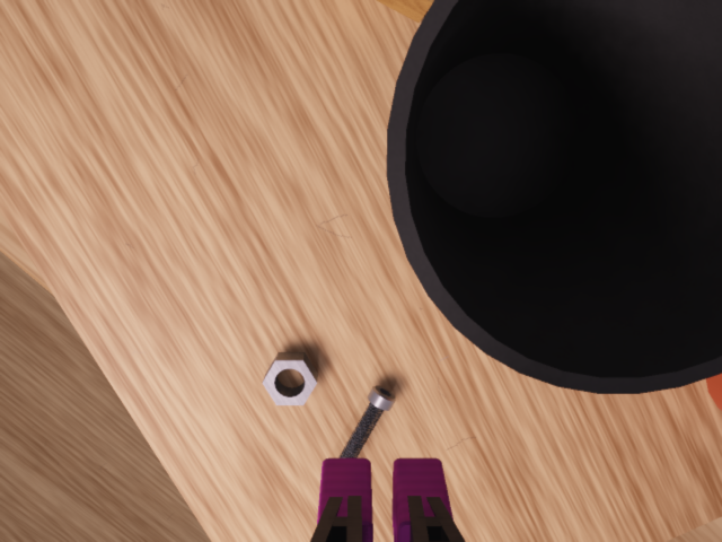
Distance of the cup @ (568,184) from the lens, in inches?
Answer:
~8.3 inches
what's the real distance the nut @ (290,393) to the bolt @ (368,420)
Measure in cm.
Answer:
~2.8 centimetres
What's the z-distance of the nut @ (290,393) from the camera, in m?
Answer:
~0.229 metres
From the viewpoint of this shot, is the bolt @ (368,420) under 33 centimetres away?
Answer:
yes
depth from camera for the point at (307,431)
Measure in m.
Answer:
~0.238 metres
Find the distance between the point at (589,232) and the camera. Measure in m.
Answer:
~0.180 metres
